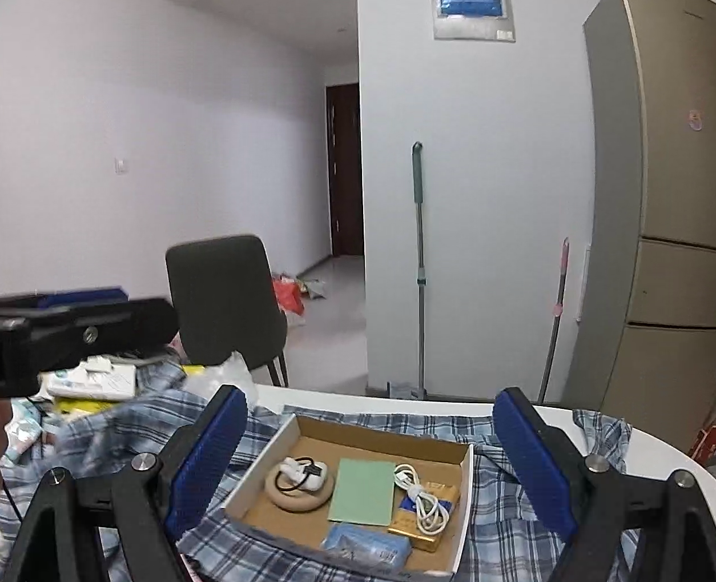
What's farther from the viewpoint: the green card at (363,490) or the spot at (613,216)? the spot at (613,216)
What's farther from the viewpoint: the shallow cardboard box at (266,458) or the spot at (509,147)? the spot at (509,147)
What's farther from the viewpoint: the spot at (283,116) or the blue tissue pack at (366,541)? the spot at (283,116)
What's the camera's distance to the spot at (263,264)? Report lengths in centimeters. about 116.9 centimeters
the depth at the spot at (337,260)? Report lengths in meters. about 4.297 meters
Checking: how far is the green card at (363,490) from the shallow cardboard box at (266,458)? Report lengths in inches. about 4.8 inches
